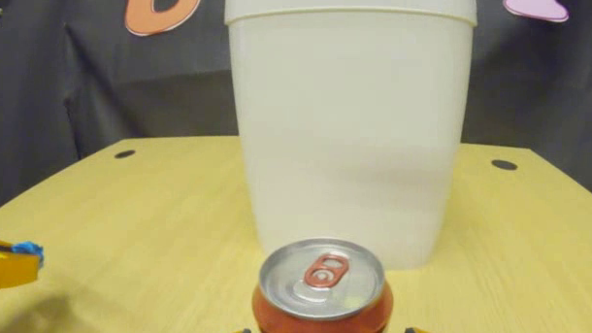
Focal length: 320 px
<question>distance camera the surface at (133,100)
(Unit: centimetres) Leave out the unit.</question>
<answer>81.6</answer>
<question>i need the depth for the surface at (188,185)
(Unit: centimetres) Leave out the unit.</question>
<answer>49.2</answer>
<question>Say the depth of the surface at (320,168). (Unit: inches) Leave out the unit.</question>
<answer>10.0</answer>
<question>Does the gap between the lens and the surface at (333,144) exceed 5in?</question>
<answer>yes</answer>
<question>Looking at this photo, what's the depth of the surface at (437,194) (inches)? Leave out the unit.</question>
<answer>9.6</answer>
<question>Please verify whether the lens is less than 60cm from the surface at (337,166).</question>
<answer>yes</answer>
